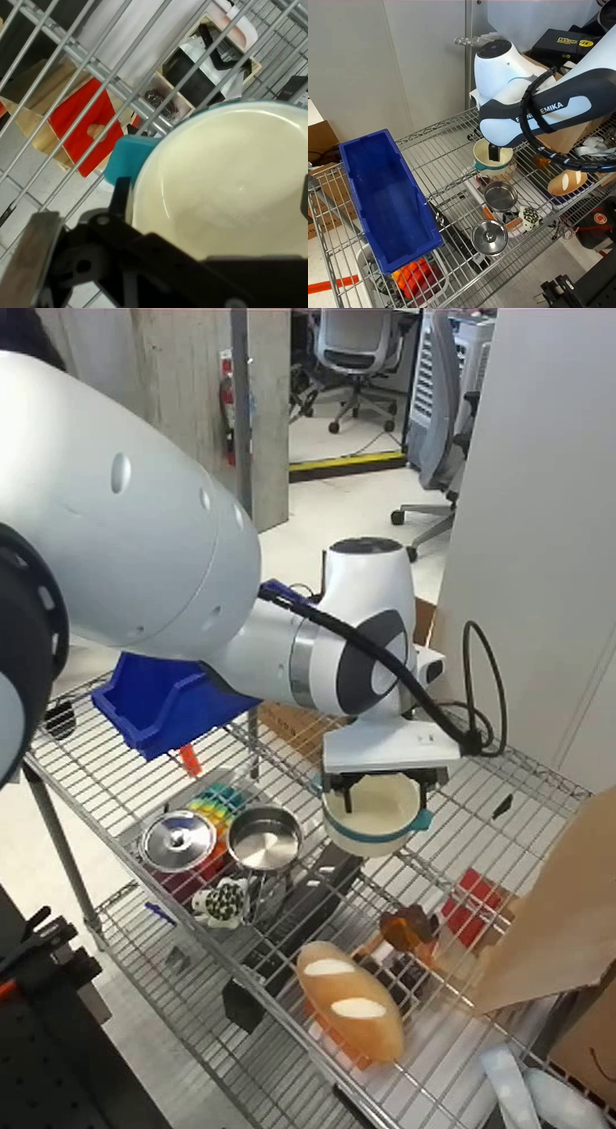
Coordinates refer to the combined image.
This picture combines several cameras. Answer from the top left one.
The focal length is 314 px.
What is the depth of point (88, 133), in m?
0.41
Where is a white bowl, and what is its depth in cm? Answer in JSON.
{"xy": [243, 175], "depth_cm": 18.0}
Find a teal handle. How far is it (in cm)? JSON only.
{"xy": [127, 156], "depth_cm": 16.8}
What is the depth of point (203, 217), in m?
0.19
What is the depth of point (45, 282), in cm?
9.0
